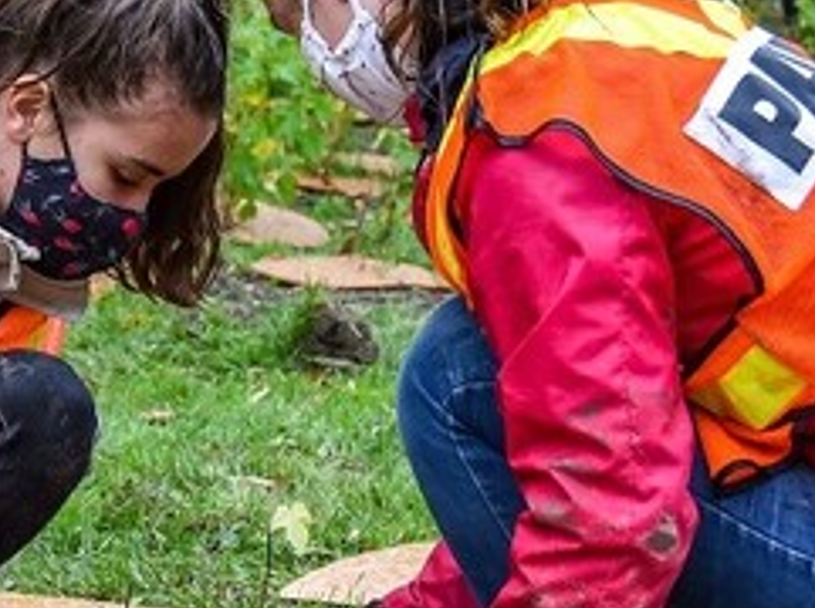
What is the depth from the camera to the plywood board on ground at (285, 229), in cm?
642.8
